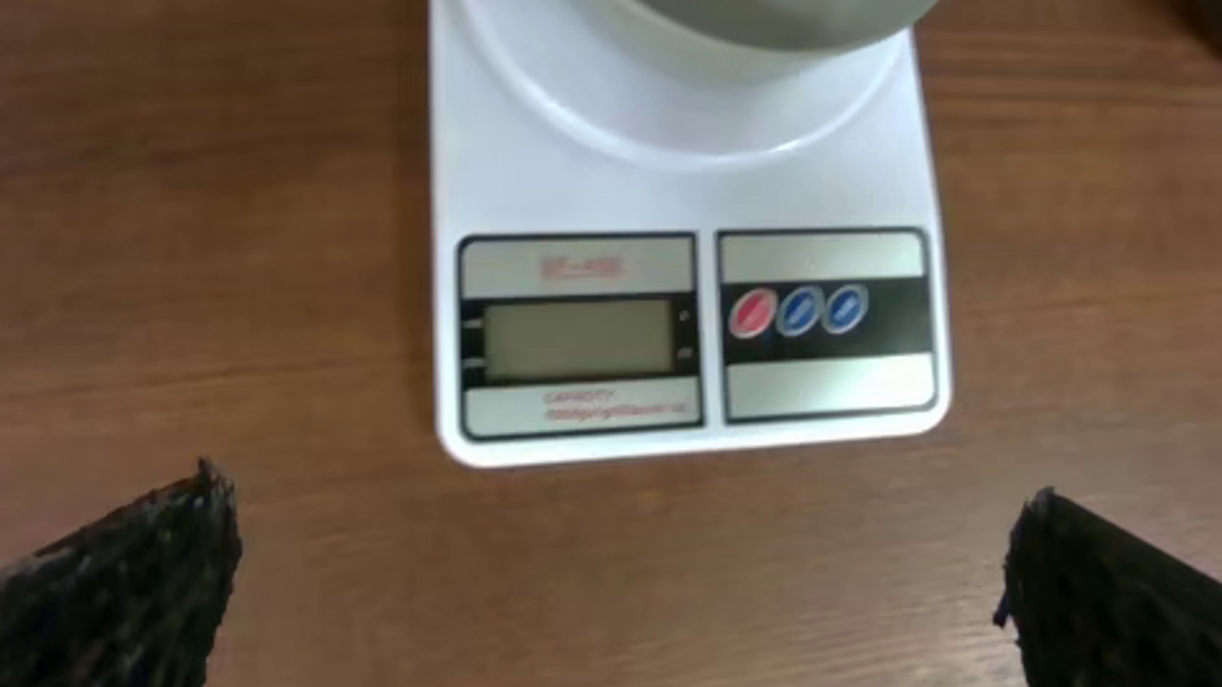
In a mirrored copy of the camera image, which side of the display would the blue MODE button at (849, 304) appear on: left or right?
left

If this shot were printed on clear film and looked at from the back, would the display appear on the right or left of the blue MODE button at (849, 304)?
right

